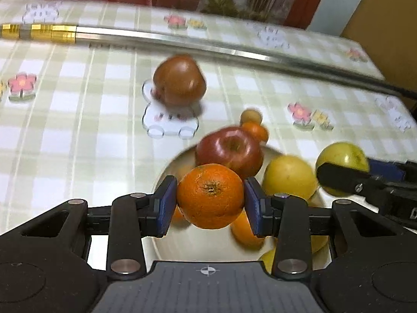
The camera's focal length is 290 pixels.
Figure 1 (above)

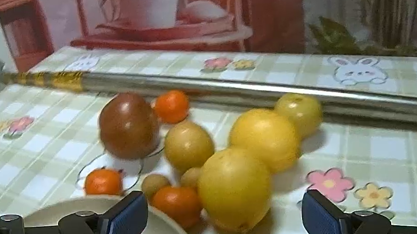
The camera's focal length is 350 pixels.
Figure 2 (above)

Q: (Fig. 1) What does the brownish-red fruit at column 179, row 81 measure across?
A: 6.4 centimeters wide.
